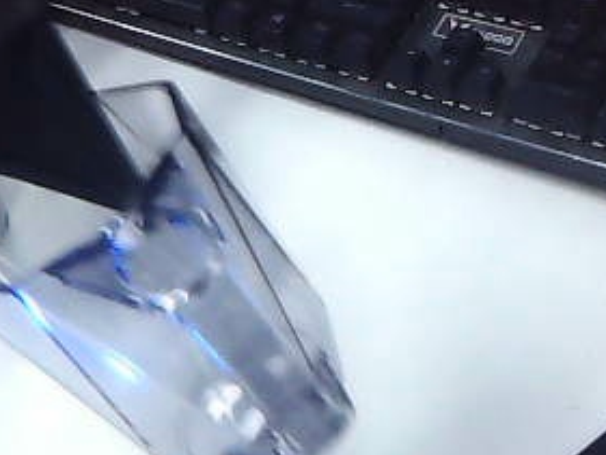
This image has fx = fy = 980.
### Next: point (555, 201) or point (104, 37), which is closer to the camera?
That would be point (555, 201).

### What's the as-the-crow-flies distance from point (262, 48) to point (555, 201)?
Estimated: 164 mm.

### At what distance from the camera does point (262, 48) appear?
That's 493 mm.

